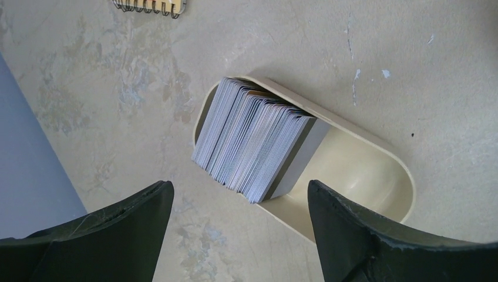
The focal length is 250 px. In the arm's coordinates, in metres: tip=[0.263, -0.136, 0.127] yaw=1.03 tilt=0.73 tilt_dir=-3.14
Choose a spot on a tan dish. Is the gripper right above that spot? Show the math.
Tan dish: at (353, 164)
Going straight down, the gripper lands at: (273, 160)
Error right in the image ≈ 0.057 m
Error up in the image ≈ -0.011 m
Image right, in the arm's axes = (cos(yaw), sin(yaw)) = (cos(1.03), sin(1.03)) = (0.515, 0.857)
Image up, in the arm's axes = (-sin(yaw), cos(yaw)) = (-0.857, 0.515)
Move = error right · image right + error up · image up = 0.057 · (0.515, 0.857) + (-0.011) · (-0.857, 0.515) = (0.039, 0.043) m
Goal = tip + move = (0.263, -0.136) + (0.039, 0.043) = (0.302, -0.093) m
Length of the move = √(0.039² + 0.043²) = 0.058 m
Lined up (within 0.02 m)? 0.058 ≥ 0.02, so no
